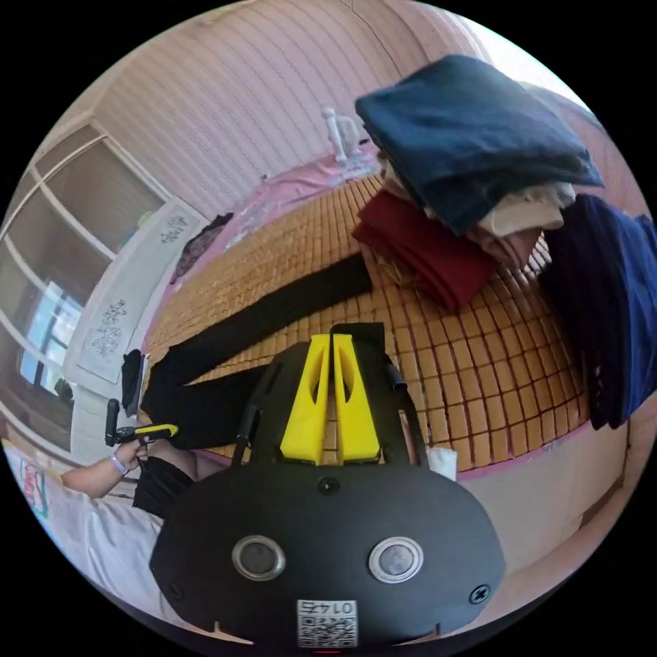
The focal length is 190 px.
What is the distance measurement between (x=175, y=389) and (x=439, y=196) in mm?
847

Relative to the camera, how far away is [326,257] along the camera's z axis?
47.5 cm

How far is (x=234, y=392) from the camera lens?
0.396 m

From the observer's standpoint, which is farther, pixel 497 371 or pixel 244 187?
pixel 244 187

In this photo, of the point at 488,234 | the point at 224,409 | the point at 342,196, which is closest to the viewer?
the point at 488,234

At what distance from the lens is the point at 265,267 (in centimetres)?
60.3

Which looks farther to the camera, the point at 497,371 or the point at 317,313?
the point at 317,313

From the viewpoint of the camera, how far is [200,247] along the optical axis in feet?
3.992

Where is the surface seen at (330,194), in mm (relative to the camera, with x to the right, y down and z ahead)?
(0, -578, 672)

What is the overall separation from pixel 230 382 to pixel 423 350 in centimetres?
42.1

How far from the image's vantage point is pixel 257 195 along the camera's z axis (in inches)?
52.75

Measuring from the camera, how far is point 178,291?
1.109 m

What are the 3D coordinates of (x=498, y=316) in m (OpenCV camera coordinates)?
(0.262, -0.028, 0.230)

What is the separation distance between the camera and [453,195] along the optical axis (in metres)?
0.154

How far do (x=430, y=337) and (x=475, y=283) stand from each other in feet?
0.358

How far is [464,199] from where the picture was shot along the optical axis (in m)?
0.153

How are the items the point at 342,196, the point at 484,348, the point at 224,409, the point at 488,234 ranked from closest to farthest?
the point at 488,234, the point at 484,348, the point at 224,409, the point at 342,196

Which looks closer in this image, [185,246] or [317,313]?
[317,313]

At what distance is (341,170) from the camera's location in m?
0.797

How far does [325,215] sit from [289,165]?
158.7 centimetres

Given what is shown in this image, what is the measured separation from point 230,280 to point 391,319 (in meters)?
0.664

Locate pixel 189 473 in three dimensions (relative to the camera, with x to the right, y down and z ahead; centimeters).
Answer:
(-48.2, 47.5, 44.2)

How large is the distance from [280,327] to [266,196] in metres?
1.320
